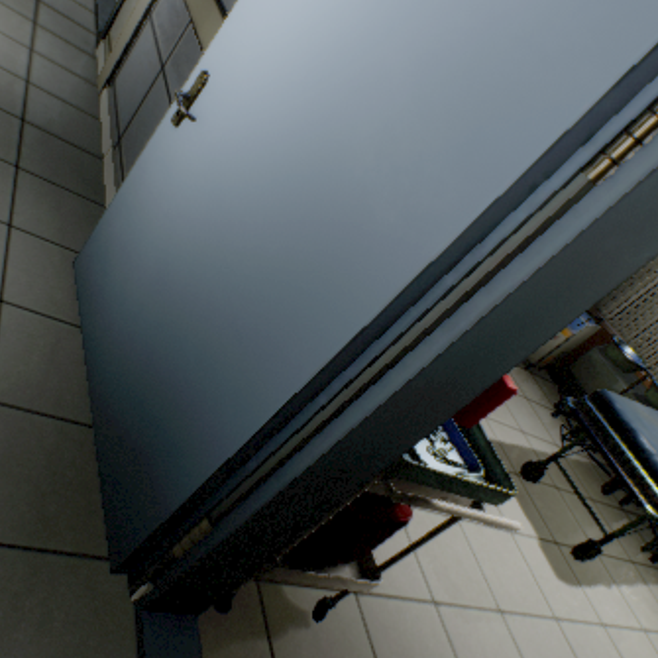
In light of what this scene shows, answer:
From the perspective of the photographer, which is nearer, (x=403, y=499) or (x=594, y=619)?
(x=403, y=499)

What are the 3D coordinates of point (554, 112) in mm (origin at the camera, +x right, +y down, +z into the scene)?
(382, -375, 1164)

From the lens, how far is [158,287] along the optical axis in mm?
2043

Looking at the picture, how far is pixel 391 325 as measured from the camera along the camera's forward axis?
137 cm

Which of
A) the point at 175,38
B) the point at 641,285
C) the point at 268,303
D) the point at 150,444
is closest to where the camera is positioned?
the point at 268,303

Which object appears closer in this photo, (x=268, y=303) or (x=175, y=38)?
(x=268, y=303)

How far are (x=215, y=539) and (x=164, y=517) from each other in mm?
159

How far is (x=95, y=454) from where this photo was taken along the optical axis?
2.09m

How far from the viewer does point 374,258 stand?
1.38 metres

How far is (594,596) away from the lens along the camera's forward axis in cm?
397

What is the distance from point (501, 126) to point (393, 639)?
205 centimetres

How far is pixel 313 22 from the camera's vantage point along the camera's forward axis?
1.78 metres

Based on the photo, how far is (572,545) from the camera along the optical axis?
427cm

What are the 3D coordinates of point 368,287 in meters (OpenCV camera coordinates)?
(0.07, -0.09, 1.37)

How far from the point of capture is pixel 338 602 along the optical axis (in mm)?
2440

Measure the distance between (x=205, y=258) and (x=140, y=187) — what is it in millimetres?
677

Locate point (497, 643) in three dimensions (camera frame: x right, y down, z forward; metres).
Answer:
(0.74, 1.43, 2.97)

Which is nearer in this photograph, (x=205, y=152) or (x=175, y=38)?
(x=205, y=152)

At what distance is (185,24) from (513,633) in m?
3.46

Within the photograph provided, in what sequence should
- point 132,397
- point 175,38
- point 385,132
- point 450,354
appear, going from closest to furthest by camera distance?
point 450,354 → point 385,132 → point 132,397 → point 175,38

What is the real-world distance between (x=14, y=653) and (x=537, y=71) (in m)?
1.77

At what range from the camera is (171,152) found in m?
2.23

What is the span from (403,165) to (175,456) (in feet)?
3.21
